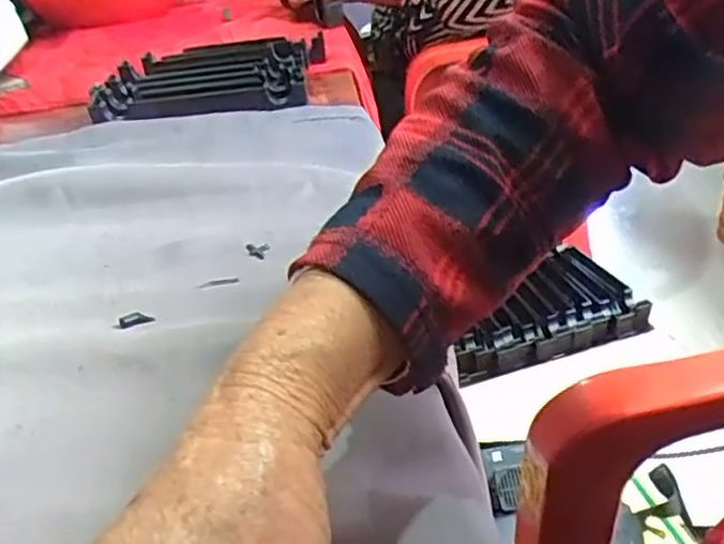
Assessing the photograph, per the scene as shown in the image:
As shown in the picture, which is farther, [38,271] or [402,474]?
[38,271]

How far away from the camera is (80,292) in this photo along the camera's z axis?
422mm

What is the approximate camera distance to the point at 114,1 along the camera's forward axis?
0.881 meters

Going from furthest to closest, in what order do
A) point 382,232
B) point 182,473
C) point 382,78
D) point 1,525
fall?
point 382,78
point 1,525
point 382,232
point 182,473

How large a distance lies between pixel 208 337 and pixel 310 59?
491mm

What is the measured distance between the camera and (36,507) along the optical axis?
0.286m

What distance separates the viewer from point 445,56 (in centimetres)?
86.9

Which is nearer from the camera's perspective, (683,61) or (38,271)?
(683,61)

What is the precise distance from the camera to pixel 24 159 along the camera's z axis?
23.35 inches

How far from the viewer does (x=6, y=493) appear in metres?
0.297

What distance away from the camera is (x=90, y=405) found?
33.8 centimetres

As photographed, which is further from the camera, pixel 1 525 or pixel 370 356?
pixel 1 525

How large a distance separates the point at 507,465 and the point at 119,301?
487 mm

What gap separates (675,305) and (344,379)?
1.261 meters

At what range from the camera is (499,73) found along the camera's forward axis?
27.2 centimetres

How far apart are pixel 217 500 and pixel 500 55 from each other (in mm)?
194

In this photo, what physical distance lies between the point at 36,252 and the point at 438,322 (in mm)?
335

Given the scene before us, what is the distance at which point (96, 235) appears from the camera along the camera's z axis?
48.4 centimetres

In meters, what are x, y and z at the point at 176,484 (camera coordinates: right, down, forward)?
(-0.050, 0.057, 0.189)

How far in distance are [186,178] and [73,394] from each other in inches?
8.42

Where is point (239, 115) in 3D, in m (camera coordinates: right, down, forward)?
(-0.107, -0.136, 0.613)

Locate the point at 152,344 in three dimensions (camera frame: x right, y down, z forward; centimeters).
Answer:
(-10.9, 3.7, 36.5)

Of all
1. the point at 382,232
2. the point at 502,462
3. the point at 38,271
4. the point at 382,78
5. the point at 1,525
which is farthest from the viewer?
the point at 382,78
